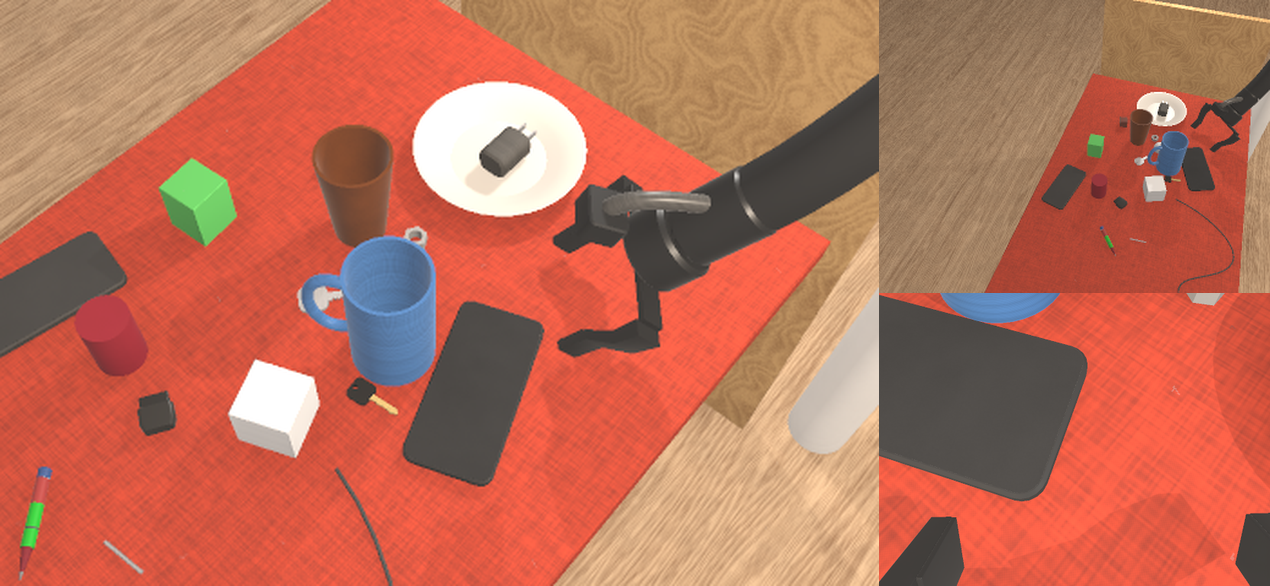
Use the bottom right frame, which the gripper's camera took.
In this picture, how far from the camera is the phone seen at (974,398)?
13.8 centimetres
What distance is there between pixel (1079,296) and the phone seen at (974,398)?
8.1 centimetres
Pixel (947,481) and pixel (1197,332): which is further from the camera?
pixel (1197,332)
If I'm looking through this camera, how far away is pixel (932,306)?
16.7 centimetres
